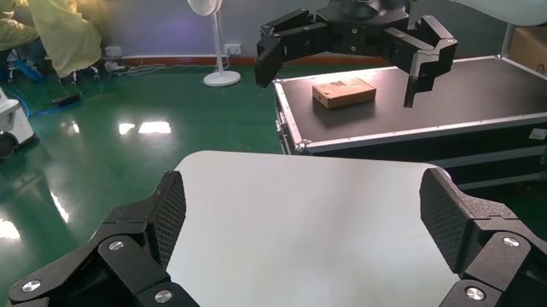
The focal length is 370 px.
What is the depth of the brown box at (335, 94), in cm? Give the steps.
Actual size ≈ 26.7 cm
Endpoints: (314, 98), (375, 87)
Size in the image = √((375 - 314)² + (98 - 87)²) = 62 px
Distance from the camera = focal length · actual size / size in the image = 370 · 26.7 / 62 = 159.3 cm
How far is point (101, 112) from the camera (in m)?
2.789
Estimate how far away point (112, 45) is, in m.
3.494
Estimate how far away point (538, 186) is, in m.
1.820
